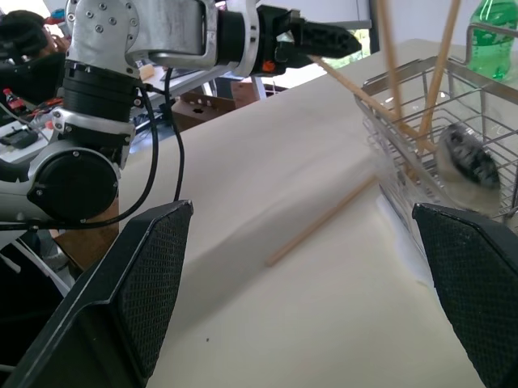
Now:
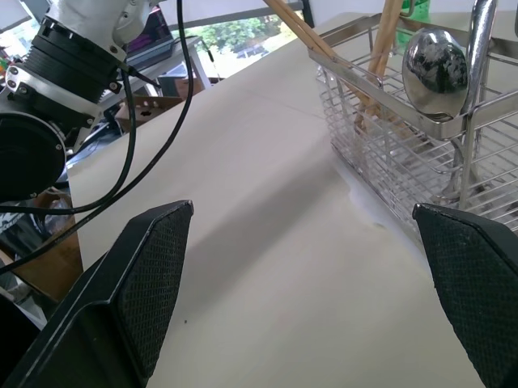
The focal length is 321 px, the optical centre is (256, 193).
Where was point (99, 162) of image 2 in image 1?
[148, 157]
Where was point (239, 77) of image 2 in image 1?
[297, 91]
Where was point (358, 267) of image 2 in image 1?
[390, 319]
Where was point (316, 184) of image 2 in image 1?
[359, 219]
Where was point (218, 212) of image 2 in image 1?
[255, 230]
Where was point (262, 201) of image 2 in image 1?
[300, 227]
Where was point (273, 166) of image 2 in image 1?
[317, 191]
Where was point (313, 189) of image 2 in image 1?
[355, 224]
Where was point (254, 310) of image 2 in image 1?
[276, 341]
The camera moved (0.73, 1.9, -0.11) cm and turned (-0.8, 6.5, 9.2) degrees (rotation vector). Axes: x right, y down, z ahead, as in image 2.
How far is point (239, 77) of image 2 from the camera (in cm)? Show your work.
Match in image 1: (297, 91)
Lens distortion: small
Without the rotation = (297, 91) rotated by (0.8, -6.5, -9.2) degrees = (243, 84)
Disparity in y = 84 - 77 = 7 px, too small to triangulate
Estimated depth ~ 73.1 cm
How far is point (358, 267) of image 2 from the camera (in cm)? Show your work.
Match in image 1: (390, 319)
Lens distortion: small
Without the rotation = (390, 319) rotated by (0.8, -6.5, -9.2) degrees = (366, 290)
Disparity in y = 290 - 267 = 23 px
Pixels from centre = 290 - 193 = 97 px
Depth = (focal length * move down - pixels from centre * move ahead) / disparity = (321 * 1.9 - 97 * (-0.11)) / 23 = (609.9 - (-10.67)) / 23 = 620.57 / 23 = 27.0 cm
